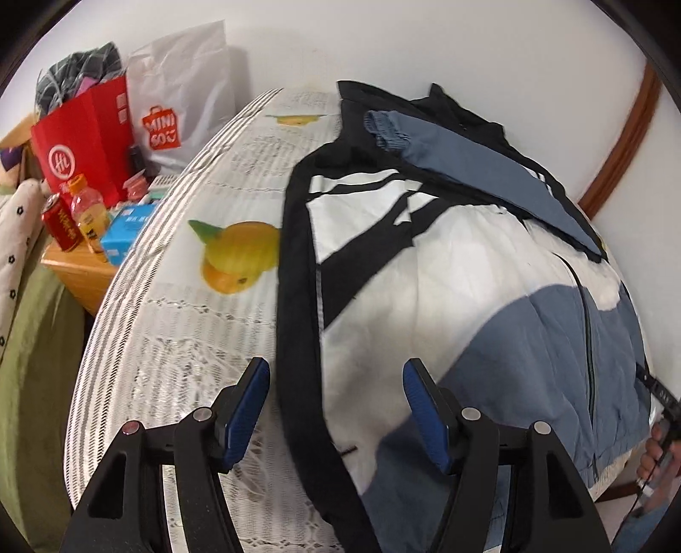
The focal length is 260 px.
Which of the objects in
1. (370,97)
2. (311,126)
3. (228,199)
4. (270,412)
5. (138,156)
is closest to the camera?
(270,412)

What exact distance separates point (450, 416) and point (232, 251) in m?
0.151

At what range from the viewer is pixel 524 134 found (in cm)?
42.6

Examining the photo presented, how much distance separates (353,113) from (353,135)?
0.109 meters

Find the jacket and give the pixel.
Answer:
(490, 298)

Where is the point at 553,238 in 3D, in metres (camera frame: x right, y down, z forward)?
(0.316, -0.083, 0.278)

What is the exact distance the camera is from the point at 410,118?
0.867 ft

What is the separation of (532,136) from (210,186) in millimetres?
710

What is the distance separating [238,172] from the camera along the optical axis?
0.679 feet

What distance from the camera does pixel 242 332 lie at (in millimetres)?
131

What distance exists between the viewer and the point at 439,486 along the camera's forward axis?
91mm

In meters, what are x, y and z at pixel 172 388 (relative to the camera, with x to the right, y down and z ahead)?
(-0.082, 0.047, 0.106)

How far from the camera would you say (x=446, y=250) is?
0.172 metres

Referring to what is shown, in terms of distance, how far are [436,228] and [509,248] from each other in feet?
0.205

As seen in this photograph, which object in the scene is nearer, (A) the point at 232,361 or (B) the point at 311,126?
(A) the point at 232,361

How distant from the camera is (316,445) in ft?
0.306

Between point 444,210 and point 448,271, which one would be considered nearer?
point 448,271

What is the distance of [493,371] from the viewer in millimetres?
120
